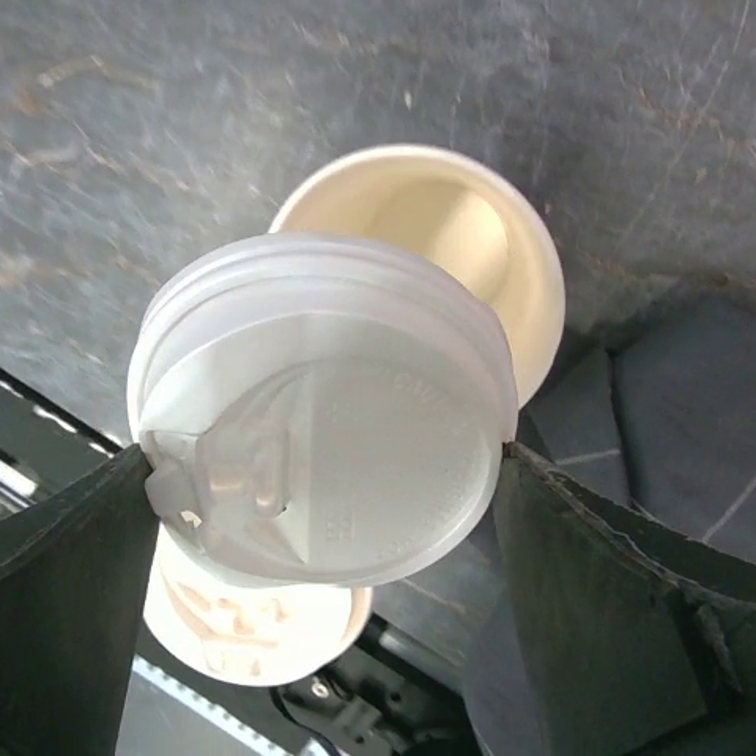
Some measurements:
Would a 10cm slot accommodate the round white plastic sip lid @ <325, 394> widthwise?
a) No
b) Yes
b
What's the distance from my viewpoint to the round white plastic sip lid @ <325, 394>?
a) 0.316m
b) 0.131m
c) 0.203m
b
